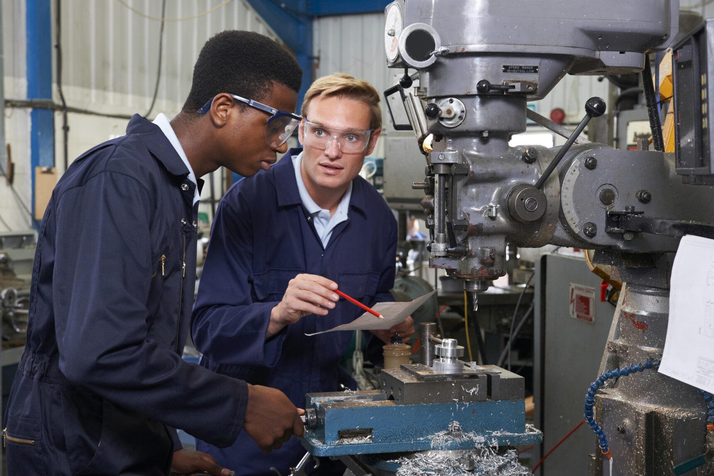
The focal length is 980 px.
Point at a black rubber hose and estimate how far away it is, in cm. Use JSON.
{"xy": [652, 106], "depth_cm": 193.3}
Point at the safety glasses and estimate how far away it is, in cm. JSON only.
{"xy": [272, 123], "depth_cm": 199.1}
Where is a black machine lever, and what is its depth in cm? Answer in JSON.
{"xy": [590, 113], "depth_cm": 179.4}
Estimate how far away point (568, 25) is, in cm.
179.1
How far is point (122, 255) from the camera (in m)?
1.708
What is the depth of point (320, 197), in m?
2.440
